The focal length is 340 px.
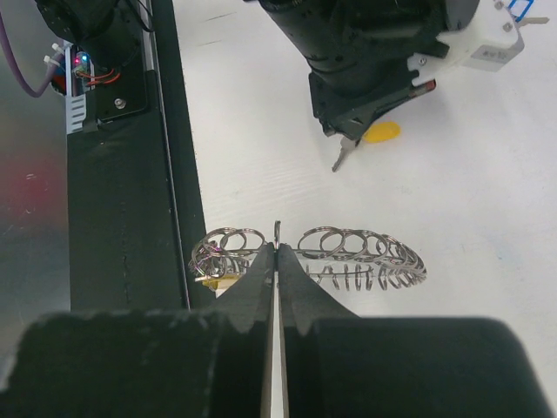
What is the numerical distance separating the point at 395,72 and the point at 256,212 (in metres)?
0.205

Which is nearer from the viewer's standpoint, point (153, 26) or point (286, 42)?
point (286, 42)

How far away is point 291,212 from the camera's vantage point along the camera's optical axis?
1.267ft

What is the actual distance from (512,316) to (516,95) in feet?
0.832

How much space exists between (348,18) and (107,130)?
350 mm

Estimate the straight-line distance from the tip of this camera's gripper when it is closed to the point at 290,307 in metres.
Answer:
0.068

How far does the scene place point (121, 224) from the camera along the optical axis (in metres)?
0.398

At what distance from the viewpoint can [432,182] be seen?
37.8 cm

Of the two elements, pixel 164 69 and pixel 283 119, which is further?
pixel 164 69

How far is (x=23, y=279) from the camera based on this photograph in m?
0.393

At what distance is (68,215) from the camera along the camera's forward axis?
409mm

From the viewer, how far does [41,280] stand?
39.0 cm

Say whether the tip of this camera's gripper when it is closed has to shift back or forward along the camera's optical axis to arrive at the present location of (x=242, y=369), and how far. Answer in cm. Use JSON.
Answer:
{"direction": "back", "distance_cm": 10.1}

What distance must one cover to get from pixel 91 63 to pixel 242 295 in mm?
515

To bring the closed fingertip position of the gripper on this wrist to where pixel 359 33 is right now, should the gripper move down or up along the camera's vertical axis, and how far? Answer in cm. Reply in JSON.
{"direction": "up", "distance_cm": 13.2}

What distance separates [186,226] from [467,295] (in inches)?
12.30

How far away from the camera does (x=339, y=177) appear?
39.1 centimetres

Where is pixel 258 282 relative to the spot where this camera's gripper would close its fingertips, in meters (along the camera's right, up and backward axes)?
(-0.005, -0.003, 0.049)

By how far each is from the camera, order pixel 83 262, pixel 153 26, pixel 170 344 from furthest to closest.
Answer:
pixel 153 26, pixel 83 262, pixel 170 344

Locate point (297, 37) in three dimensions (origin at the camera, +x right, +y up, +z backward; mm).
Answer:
(12, 116, -224)

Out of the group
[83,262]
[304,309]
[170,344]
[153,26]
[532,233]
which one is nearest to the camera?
[170,344]

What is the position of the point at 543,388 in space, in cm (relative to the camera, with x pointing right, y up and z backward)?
(24.7, -16.4, -31.5)

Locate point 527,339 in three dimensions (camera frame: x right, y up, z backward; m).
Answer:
(0.242, -0.122, -0.327)

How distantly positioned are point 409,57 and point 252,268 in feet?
0.739

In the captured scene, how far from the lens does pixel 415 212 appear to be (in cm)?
37.1

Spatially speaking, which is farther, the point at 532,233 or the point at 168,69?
the point at 168,69

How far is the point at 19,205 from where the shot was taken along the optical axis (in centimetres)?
42.1
